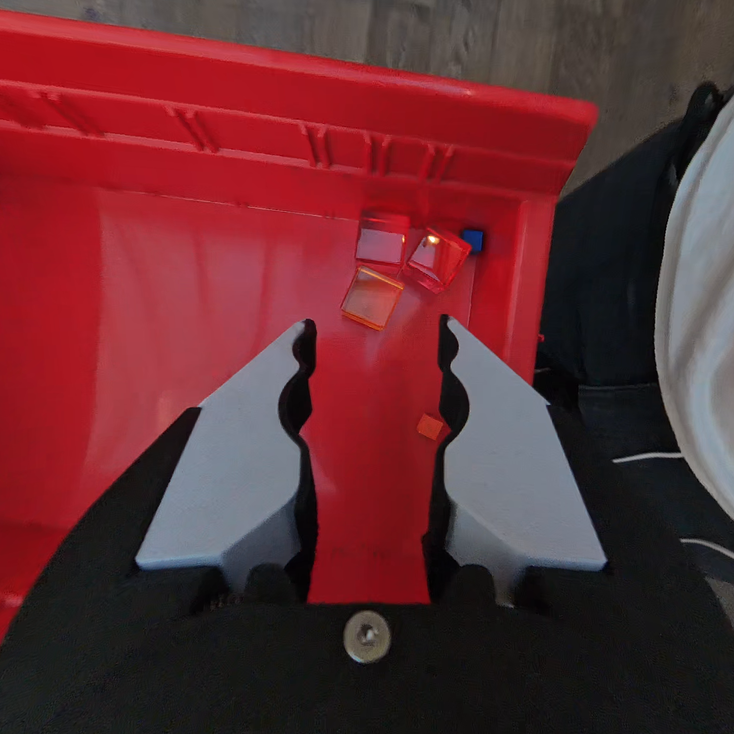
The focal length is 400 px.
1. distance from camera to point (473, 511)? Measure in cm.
6.9 centimetres.
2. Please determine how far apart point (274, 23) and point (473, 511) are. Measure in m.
1.347 metres.
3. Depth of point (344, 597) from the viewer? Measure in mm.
192 millimetres.
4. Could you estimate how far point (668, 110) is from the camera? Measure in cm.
104.5 centimetres.
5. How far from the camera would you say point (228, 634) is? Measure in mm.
52 millimetres.
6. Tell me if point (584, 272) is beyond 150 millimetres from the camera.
Yes.
